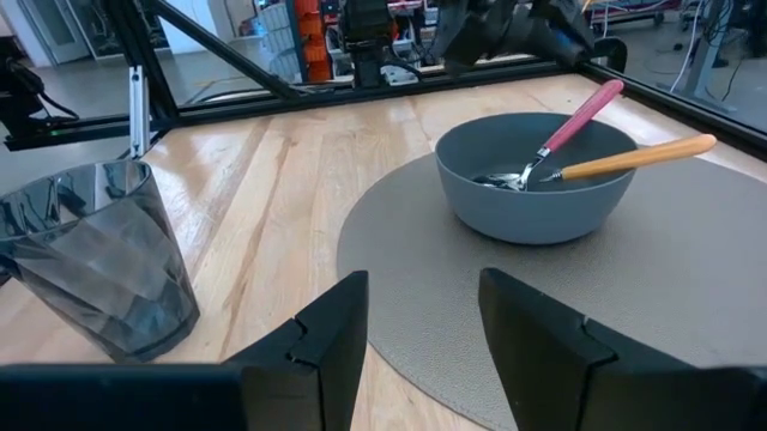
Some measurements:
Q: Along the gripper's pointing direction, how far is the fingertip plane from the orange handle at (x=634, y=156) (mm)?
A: 180 millimetres
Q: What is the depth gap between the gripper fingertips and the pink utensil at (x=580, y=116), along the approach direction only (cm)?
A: 25.4 centimetres
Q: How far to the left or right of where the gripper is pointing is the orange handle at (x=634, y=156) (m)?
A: right 0.169 metres
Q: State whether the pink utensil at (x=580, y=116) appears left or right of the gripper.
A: right
